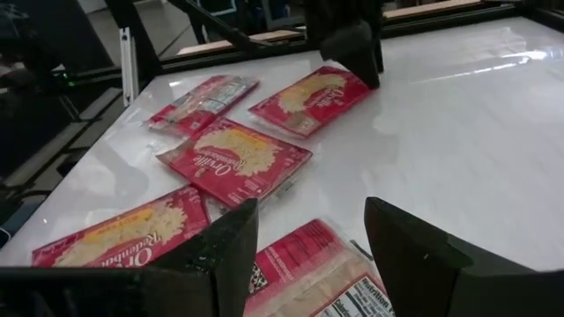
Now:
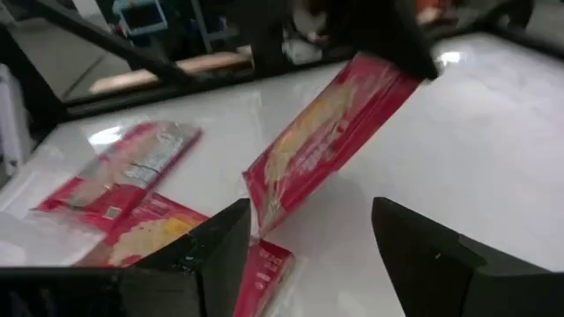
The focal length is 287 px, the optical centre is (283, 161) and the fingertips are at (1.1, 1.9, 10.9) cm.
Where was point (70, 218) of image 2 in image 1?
[167, 127]
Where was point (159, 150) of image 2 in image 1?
[228, 91]
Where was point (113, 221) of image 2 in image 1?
[195, 129]
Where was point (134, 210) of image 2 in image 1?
[209, 124]
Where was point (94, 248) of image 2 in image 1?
[183, 142]
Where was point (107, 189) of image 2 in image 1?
[191, 112]
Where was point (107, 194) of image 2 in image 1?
[191, 115]
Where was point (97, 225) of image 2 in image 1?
[185, 131]
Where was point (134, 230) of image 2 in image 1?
[209, 134]
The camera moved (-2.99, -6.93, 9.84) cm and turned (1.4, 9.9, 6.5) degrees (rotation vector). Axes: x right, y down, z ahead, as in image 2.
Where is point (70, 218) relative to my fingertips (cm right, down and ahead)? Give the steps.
Same point in image 1: (167, 127)
Lens distortion: small
Without the rotation = (167, 127) rotated by (-1.4, -9.9, -6.5) degrees = (102, 149)
Disparity in y = 149 - 218 = -69 px
Pixels from centre = 149 - 161 = -12 px
Depth = (focal length * move down - pixels from centre * move ahead) / disparity = (287 * (-6.93) - (-12) * 9.84) / (-69) = (-1988.91 - (-118.08)) / (-69) = -1870.83 / (-69) = 27.1 cm
Right of the camera ≈ -20.4 cm
Down from the camera ≈ 5.5 cm
From the fingertips = (right, down, depth) - fingertips = (-20.4, 5.5, 27.1) - (1.1, 1.9, 10.9) = (-21.5, 3.6, 16.2) cm
Is that point where the fingertips would close? no
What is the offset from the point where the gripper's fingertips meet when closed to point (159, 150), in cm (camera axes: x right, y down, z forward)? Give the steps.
Same point in image 1: (228, 91)
Lens distortion: small
Without the rotation = (228, 91) rotated by (-1.4, -9.9, -6.5) degrees = (167, 105)
Disparity in y = 105 - 150 = -45 px
Pixels from centre = 105 - 161 = -56 px
Depth = (focal length * move down - pixels from centre * move ahead) / disparity = (287 * (-6.93) - (-56) * 9.84) / (-45) = (-1988.91 - (-551.04)) / (-45) = -1437.87 / (-45) = 32.0 cm
Right of the camera = (x - centre x) * depth / focal length = (159 - 283) * 32.0 / 287 = -13.8 cm
Down from the camera = (y - centre y) * depth / focal length = (150 - 161) * 32.0 / 287 = -1.2 cm
From the fingertips = (right, down, depth) - fingertips = (-13.8, -1.2, 32.0) - (1.1, 1.9, 10.9) = (-14.9, -3.1, 21.1) cm
Is that point where the fingertips would close? no
